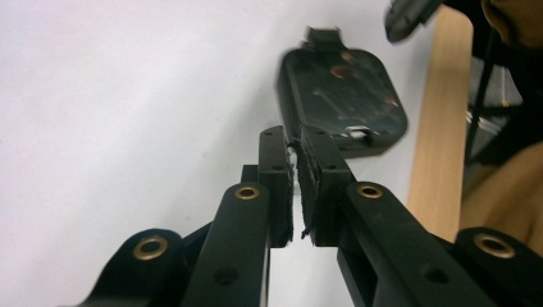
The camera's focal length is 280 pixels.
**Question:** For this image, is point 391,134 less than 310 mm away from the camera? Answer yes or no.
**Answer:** Yes.

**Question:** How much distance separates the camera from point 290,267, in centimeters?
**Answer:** About 20.0 cm.

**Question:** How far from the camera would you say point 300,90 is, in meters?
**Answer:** About 0.163 m.

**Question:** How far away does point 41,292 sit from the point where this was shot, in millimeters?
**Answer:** About 169 mm.

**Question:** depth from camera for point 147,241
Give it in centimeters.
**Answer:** About 6.3 cm.

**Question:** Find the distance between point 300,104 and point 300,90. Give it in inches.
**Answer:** About 0.4 in.

